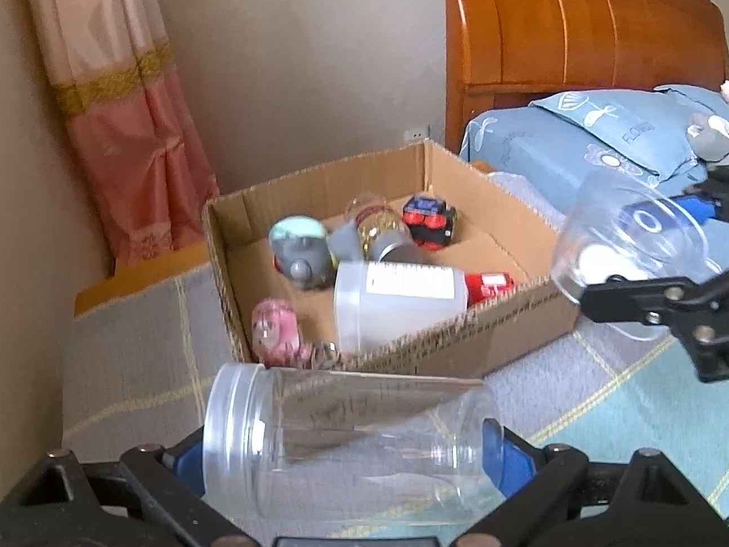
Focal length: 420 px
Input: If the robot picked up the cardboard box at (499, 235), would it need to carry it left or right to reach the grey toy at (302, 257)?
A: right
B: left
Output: B
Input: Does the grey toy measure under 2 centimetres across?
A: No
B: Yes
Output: A
